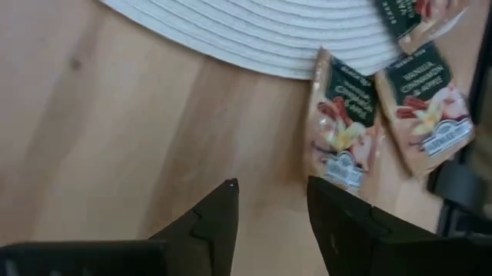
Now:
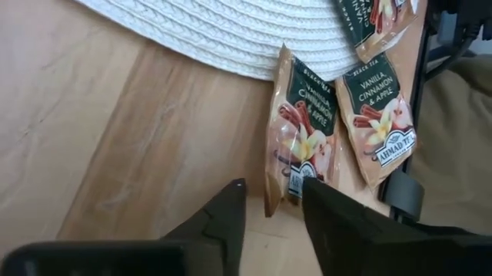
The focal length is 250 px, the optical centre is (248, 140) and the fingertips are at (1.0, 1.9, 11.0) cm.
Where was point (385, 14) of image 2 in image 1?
[434, 2]
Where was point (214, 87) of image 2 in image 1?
[260, 88]
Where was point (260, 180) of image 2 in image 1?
[299, 166]
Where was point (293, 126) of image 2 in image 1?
[331, 120]
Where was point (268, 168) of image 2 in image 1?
[306, 156]
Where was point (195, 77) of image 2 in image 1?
[244, 82]
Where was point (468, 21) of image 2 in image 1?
out of view
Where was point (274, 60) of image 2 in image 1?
[312, 61]
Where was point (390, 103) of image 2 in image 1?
[438, 92]
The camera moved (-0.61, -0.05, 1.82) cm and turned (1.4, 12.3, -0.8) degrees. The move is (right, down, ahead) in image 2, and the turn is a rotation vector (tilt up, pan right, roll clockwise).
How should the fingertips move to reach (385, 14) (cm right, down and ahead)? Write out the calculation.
In image 1: (434, 2)
Lens distortion: small
With the camera's turn undone = (434, 2) rotated by (-1.4, -12.3, 0.8) degrees = (361, 28)
Shift in x = 361 − 385 = -24 px
Pixels from centre = 361 − 248 = 113 px
Depth = (focal length × move right − pixels from centre × move ahead) ÷ shift = (250 × (-0.61) − 113 × 1.82) ÷ (-24) = (-152.5 − 205.66) ÷ (-24) = -358.16 ÷ (-24) = 14.9 cm
Right of the camera ≈ 8.3 cm
Down from the camera ≈ -7.6 cm
From the fingertips = (right, down, depth) − fingertips = (8.3, -7.6, 14.9) − (1.0, 1.9, 11.0) = (7.3, -9.5, 3.9) cm
Would the fingertips close on that exact spot? no
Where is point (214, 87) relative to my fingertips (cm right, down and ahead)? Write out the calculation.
In image 1: (260, 88)
Lens distortion: small
With the camera's turn undone = (260, 88) rotated by (-1.4, -12.3, 0.8) degrees = (207, 94)
Shift in x = 207 − 214 = -7 px, too small to triangulate
Estimated depth ≈ 9.5 cm
Right of the camera = (x − centre x) × depth ÷ focal length = (214 − 248) × 9.5 ÷ 250 = -1.3 cm
Down from the camera = (y − centre y) × depth ÷ focal length = (87 − 140) × 9.5 ÷ 250 = -2.0 cm
From the fingertips = (right, down, depth) − fingertips = (-1.3, -2.0, 9.5) − (1.0, 1.9, 11.0) = (-2.3, -3.9, -1.5) cm
Would the fingertips close on that exact spot? no
